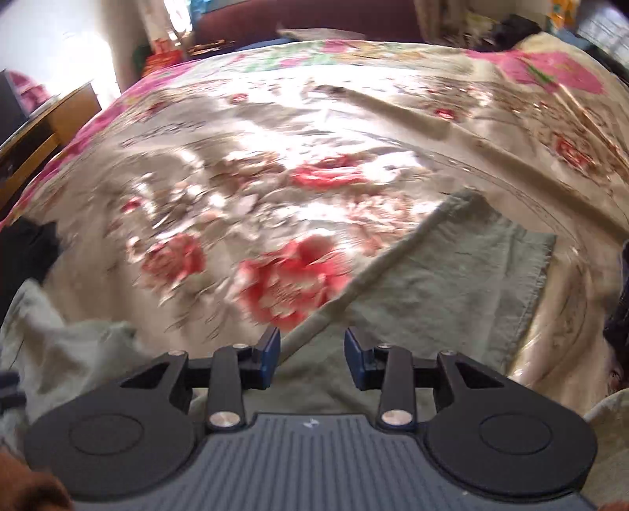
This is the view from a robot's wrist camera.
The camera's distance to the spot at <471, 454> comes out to 4.2cm.
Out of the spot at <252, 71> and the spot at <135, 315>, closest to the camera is the spot at <135, 315>.
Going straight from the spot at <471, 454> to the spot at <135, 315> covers 27.0cm.
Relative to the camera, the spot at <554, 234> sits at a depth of 23.5cm.
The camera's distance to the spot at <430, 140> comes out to 36.6cm.
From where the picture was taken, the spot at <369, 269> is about 23.6cm away.
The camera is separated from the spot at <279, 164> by 35.7cm.
